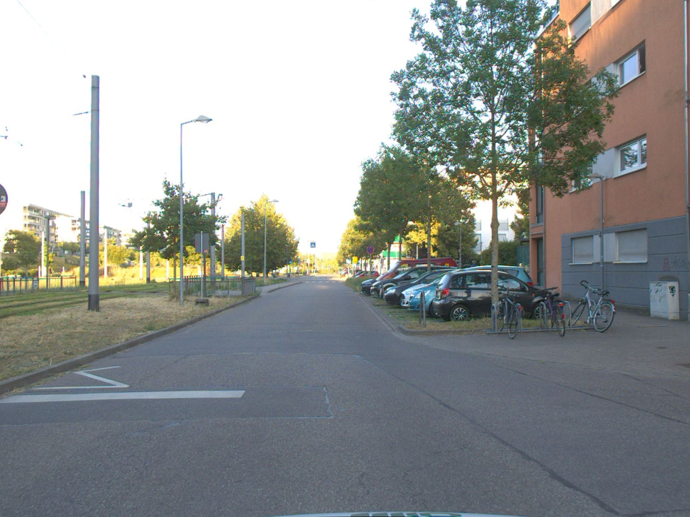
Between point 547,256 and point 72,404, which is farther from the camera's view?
point 547,256

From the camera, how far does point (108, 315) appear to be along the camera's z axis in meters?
21.7

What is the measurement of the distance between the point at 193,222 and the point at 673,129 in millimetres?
19696

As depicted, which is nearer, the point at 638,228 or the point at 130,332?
the point at 130,332

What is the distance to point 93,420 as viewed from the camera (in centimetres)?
742

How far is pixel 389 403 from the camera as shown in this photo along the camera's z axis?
8.24 m

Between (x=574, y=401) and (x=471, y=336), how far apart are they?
8.01 meters

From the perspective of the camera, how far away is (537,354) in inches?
522

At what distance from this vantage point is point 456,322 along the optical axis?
18692mm

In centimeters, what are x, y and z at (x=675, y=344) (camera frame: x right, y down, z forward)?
(668, 166, 1384)

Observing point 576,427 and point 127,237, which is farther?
point 127,237

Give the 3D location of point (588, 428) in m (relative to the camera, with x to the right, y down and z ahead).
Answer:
(2.45, 1.63, 6.94)

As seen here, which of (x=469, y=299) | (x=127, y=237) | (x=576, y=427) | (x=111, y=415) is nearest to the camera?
(x=576, y=427)

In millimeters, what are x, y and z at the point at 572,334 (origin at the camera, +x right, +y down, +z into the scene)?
(5263, 1691, 15936)

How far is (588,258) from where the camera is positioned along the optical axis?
26.6m

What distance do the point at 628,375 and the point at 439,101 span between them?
34.2 feet

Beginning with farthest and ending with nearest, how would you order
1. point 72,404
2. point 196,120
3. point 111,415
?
point 196,120 → point 72,404 → point 111,415

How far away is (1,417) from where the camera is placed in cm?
770

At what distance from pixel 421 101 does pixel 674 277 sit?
8.74 meters

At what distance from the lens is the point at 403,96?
1817 cm

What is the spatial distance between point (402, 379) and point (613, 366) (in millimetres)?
4012

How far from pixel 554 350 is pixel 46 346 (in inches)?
399

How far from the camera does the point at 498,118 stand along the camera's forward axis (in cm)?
1920
